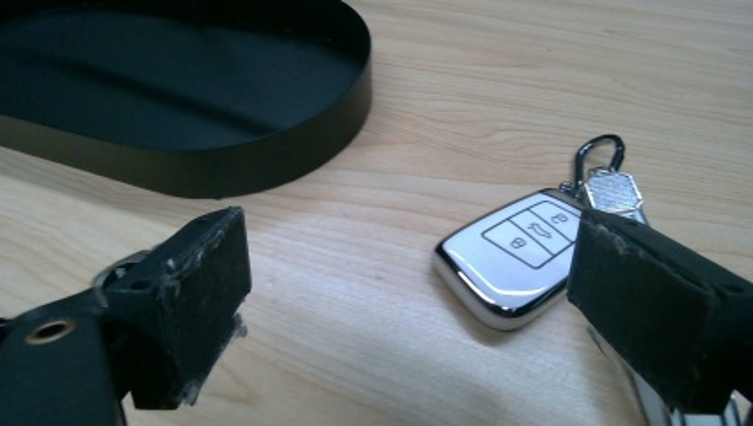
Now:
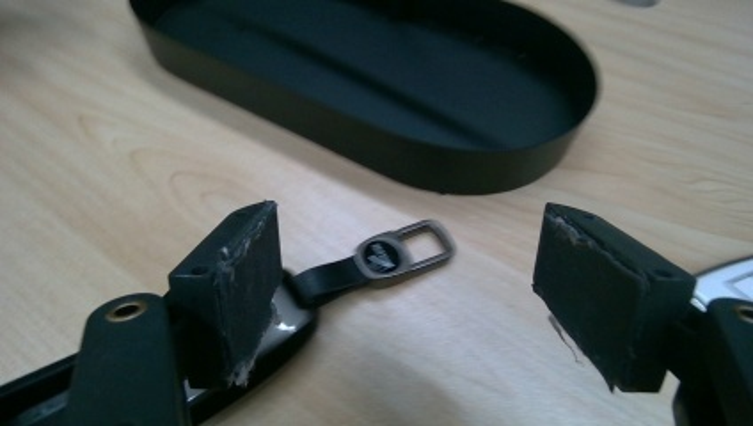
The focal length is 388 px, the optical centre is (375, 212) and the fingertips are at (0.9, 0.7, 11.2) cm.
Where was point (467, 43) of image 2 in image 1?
[276, 36]
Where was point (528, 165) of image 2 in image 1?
[307, 148]
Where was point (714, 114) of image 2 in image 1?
[519, 64]
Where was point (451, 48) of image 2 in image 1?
[258, 44]
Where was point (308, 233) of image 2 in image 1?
[60, 270]
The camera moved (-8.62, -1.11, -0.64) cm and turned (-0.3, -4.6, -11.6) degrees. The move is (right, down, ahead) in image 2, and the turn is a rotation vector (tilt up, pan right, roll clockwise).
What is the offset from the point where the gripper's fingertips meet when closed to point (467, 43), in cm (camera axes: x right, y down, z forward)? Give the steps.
Same point in image 1: (276, 36)
Lens distortion: small
Without the rotation = (276, 36) rotated by (0.3, 4.6, 11.6) degrees = (345, 23)
Parallax in x = 345 - 467 = -122 px
Pixels from centre = 345 - 375 = -30 px
Depth = (focal length * move right - pixels from centre * move ahead) / parallax = (388 * (-8.62) - (-30) * (-0.64)) / (-122) = (-3344.56 - 19.2) / (-122) = -3363.76 / (-122) = 27.6 cm
Right of the camera = (x - centre x) * depth / focal length = (467 - 375) * 27.6 / 388 = 6.5 cm
Down from the camera = (y - centre y) * depth / focal length = (43 - 212) * 27.6 / 388 = -12.0 cm
From the fingertips = (right, down, depth) - fingertips = (6.5, -12.0, 27.6) - (0.9, 0.7, 11.2) = (5.6, -12.7, 16.4) cm
Between the fingers? no
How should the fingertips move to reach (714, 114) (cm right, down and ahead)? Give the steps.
Same point in image 1: (519, 64)
Lens distortion: small
Without the rotation = (519, 64) rotated by (0.3, 4.6, 11.6) degrees = (584, 93)
Parallax in x = 584 - 714 = -130 px
Pixels from centre = 584 - 375 = 209 px
Depth = (focal length * move right - pixels from centre * move ahead) / parallax = (388 * (-8.62) - 209 * (-0.64)) / (-130) = (-3344.56 - (-133.76)) / (-130) = -3210.8 / (-130) = 24.7 cm
Right of the camera: about 21.8 cm
Down from the camera: about -6.3 cm
From the fingertips = (right, down, depth) - fingertips = (21.8, -6.3, 24.7) - (0.9, 0.7, 11.2) = (20.9, -7.0, 13.5) cm
Between the fingers? no
